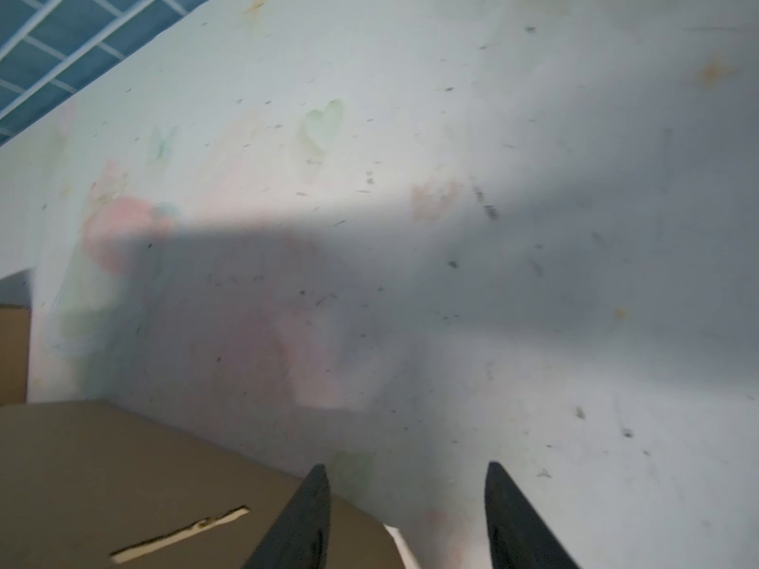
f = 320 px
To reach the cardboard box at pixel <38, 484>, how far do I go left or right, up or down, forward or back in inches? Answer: left 6.7 inches, then down 2.1 inches, then forward 1.5 inches
